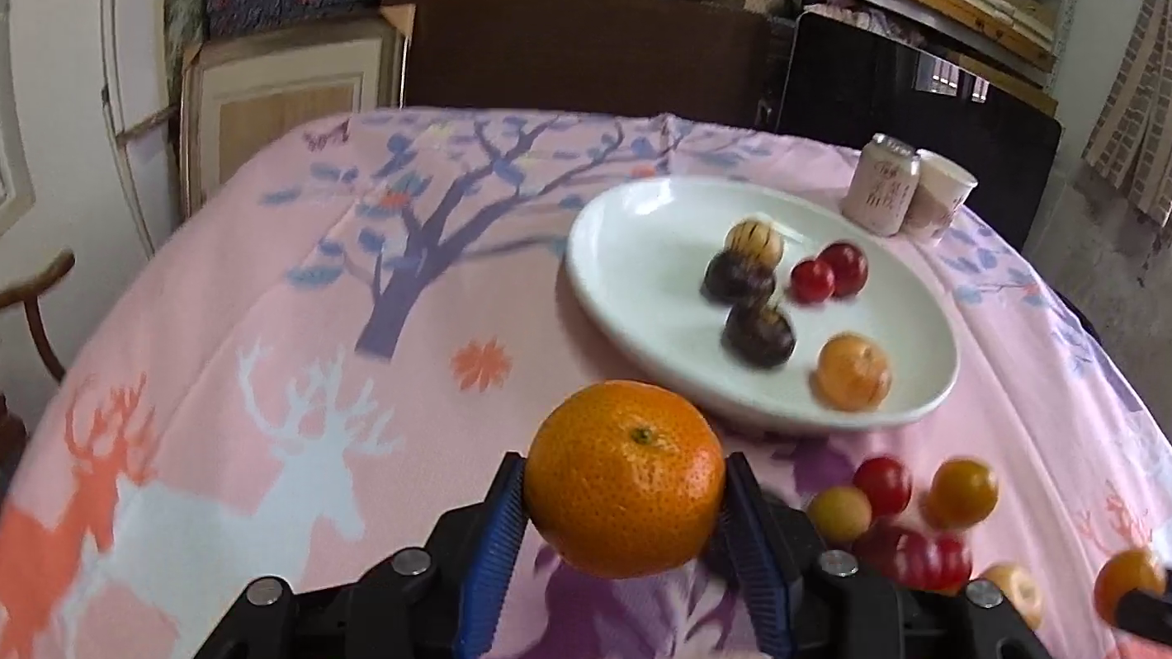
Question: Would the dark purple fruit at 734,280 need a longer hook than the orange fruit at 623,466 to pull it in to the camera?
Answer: yes

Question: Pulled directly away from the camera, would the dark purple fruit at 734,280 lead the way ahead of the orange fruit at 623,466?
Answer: yes

